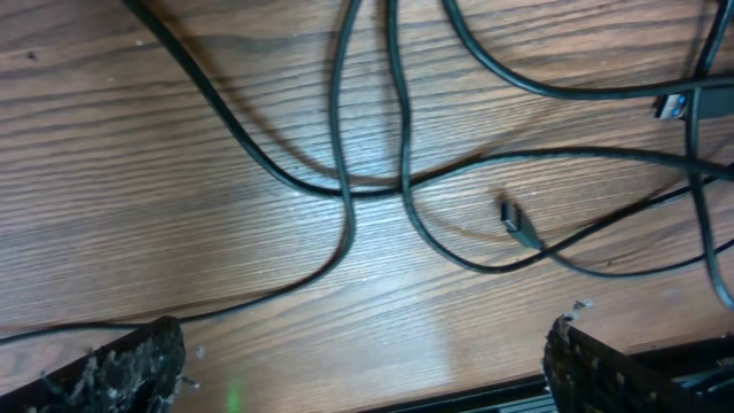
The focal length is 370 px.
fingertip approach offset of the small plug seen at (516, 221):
12 cm
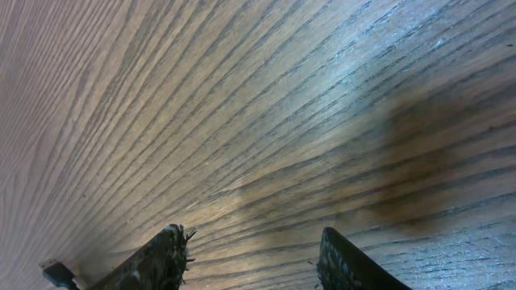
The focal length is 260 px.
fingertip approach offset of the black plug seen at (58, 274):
10 cm
